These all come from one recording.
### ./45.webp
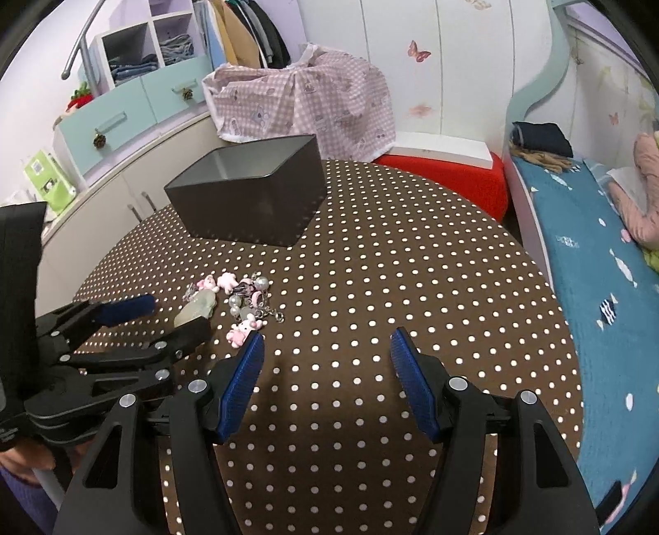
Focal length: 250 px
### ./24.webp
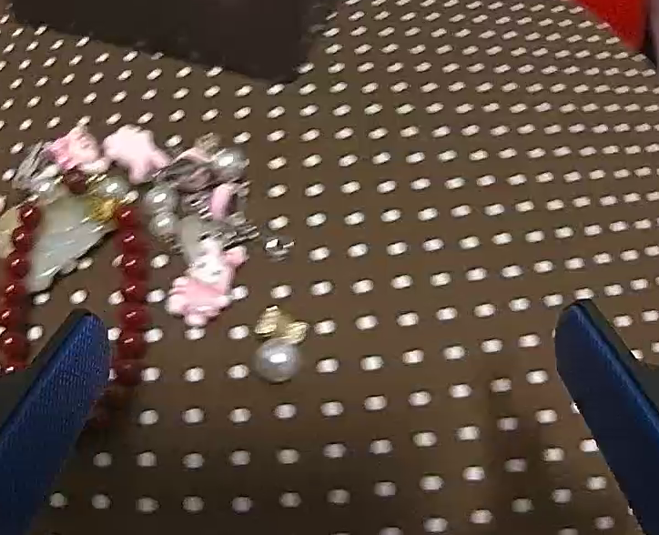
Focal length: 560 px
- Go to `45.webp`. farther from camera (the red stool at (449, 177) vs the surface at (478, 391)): red stool at (449, 177)
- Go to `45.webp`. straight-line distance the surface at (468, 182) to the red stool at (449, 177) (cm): 9.7
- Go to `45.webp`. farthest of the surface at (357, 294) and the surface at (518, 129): surface at (518, 129)
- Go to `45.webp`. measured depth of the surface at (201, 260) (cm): 23.0
